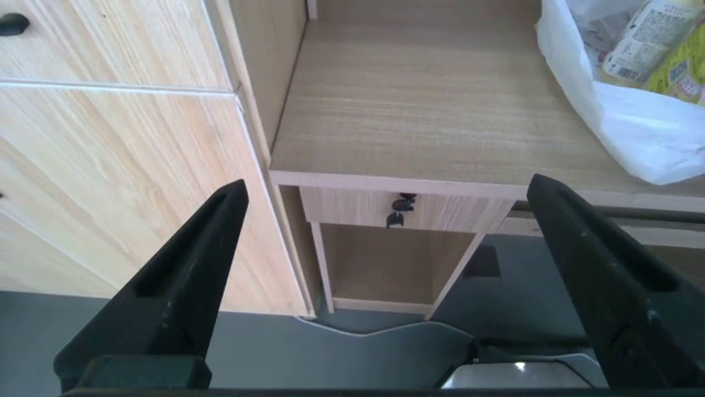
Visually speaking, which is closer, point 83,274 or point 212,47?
point 212,47

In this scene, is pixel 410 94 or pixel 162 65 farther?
pixel 410 94

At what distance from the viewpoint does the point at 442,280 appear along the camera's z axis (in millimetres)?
805

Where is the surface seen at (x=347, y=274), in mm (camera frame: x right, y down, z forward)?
(-12, 179, 953)

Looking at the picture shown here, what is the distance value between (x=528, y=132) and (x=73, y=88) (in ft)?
1.66

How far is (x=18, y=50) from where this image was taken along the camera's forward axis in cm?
31.3

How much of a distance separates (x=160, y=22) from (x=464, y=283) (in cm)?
100.2

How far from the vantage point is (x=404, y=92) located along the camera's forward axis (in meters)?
0.50

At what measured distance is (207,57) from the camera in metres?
0.30

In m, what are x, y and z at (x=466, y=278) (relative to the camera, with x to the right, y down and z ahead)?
(0.341, 0.217, 1.084)

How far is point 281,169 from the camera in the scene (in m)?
0.43

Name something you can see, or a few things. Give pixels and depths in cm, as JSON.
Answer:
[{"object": "drawer lock", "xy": [399, 207], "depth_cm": 46.2}, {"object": "bag", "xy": [628, 121], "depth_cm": 38.9}]

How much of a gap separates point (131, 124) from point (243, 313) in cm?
76.1

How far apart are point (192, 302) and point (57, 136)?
44.4cm

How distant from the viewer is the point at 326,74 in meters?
0.52

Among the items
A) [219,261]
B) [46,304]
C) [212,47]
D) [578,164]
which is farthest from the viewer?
[46,304]

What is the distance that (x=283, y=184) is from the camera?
0.44m

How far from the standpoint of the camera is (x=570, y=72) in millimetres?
430
